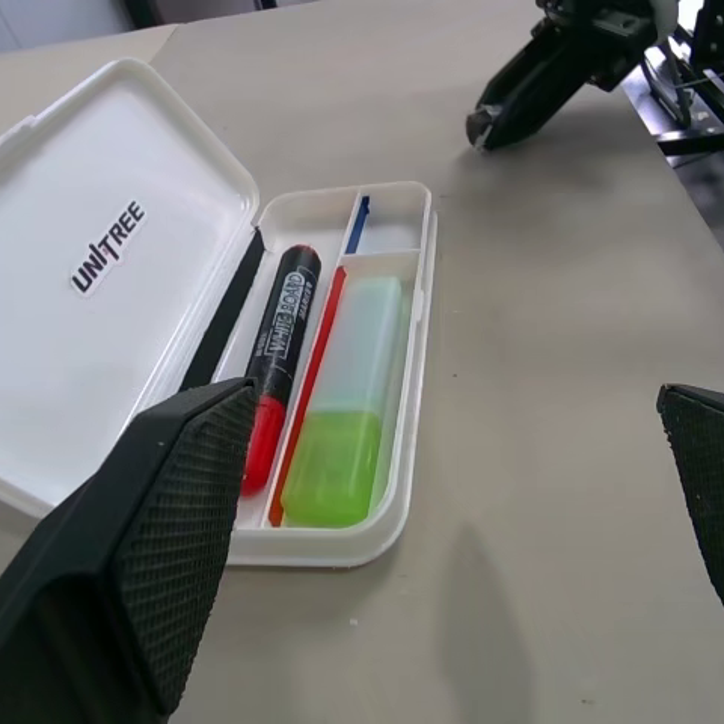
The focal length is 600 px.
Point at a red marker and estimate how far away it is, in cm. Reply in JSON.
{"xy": [278, 343], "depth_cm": 23.1}
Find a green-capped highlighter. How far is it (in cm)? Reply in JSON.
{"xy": [328, 486], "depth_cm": 18.4}
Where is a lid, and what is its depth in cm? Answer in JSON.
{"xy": [94, 234], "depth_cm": 21.8}
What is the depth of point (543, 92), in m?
0.317
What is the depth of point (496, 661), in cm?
15.0
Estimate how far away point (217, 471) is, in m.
0.083
